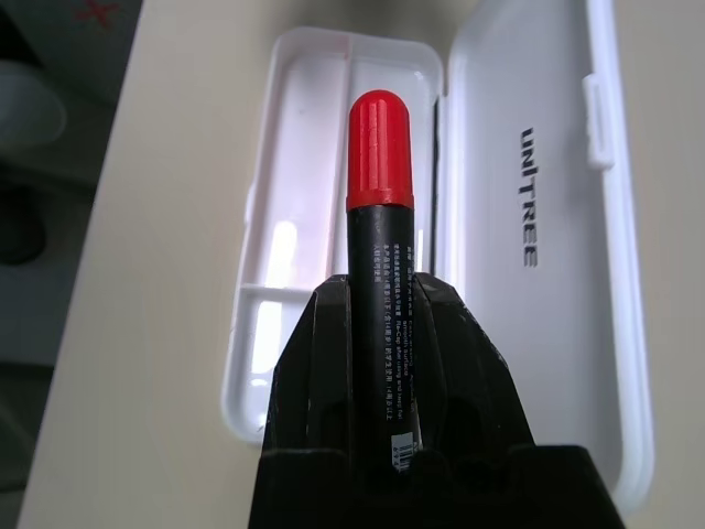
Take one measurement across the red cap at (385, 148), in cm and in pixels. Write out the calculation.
Real span ≈ 1.8 cm
Endpoints: (348, 150), (410, 148)
Span in pixels = √((410 − 348)² + (150 − 148)²) = 62 px
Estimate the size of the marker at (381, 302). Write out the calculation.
Real span ≈ 10.2 cm
Endpoints: (378, 90), (384, 461)
Span in pixels = √((384 − 378)² + (461 − 90)²) = 371 px
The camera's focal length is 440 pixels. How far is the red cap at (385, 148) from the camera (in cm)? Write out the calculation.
Distance from the camera = focal length × real span ÷ span in pixels = 440 × 1.8 ÷ 62 = 12.8 cm
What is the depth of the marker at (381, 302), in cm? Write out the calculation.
Distance from the camera = focal length × real span ÷ span in pixels = 440 × 10.2 ÷ 371 = 12.1 cm
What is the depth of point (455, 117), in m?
0.21
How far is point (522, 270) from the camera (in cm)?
15.4
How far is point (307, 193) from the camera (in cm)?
20.8
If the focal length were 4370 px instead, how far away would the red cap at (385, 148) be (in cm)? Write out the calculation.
Distance from the camera = focal length × real span ÷ span in pixels = 4370 × 1.8 ÷ 62 = 126.9 cm
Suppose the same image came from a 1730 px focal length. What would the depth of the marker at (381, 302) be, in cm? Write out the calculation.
Distance from the camera = focal length × real span ÷ span in pixels = 1730 × 10.2 ÷ 371 = 47.6 cm
